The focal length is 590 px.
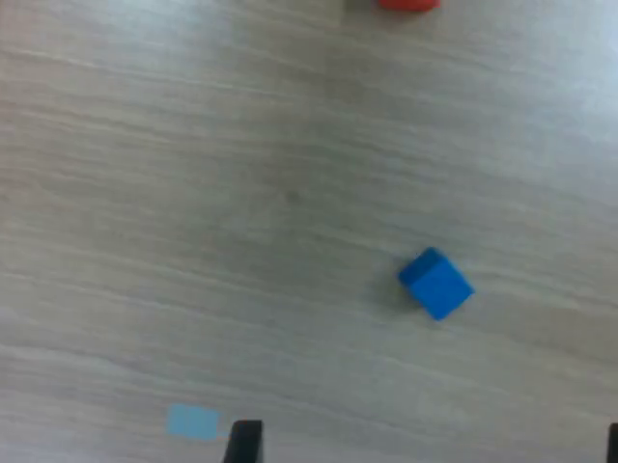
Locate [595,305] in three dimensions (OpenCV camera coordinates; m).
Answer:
(0.163, 0.041, 0.339)

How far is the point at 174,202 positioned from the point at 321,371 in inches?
4.97

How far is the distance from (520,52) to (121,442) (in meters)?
0.31

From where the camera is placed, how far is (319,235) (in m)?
0.32

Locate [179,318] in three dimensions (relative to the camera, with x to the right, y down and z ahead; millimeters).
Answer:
(-71, 47, 327)

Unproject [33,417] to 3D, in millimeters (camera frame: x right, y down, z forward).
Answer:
(-154, 103, 334)

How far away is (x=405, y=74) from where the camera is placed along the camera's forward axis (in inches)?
12.13

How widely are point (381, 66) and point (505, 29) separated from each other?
0.216 ft

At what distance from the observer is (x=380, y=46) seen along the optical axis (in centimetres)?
30.5

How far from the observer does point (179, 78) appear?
302 millimetres

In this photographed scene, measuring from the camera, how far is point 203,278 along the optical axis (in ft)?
1.06

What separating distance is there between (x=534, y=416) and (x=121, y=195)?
0.27 m

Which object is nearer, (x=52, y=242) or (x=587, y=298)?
(x=52, y=242)

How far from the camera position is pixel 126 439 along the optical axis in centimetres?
33.9

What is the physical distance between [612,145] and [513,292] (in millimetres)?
96

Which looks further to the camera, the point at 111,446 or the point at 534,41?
the point at 111,446

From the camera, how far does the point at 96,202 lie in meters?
0.31

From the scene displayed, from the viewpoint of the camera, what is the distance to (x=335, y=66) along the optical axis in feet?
1.00

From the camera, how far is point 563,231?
0.33 metres

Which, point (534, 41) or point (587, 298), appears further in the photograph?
point (587, 298)

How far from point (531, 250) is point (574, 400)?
97 mm
